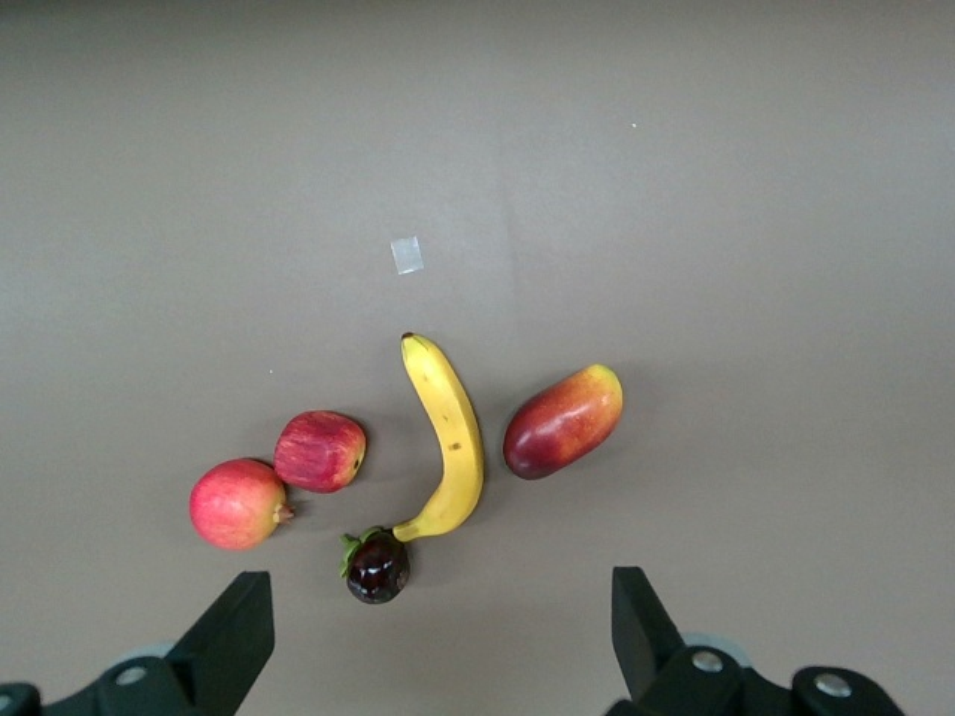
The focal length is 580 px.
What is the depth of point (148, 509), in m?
0.56
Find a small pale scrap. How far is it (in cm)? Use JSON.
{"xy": [405, 254], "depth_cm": 52.2}
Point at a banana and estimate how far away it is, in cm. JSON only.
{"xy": [449, 439], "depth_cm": 50.5}
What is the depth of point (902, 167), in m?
0.51
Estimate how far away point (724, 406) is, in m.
0.54
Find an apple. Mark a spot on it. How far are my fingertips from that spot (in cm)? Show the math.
Where the fingertips would meet: pixel (445, 583), depth: about 16.4 cm
Apple: pixel (321, 452), depth: about 48.2 cm
Ahead = object depth - fingertip depth = 48.2 - 16.4 = 31.8 cm
Right of the fingertips: about -12.4 cm
Down from the fingertips: about 1.1 cm
Straight-line distance = sqrt(ahead^2 + right^2 + down^2) = sqrt(31.8^2 + (-12.4)^2 + 1.1^2) = 34.1 cm
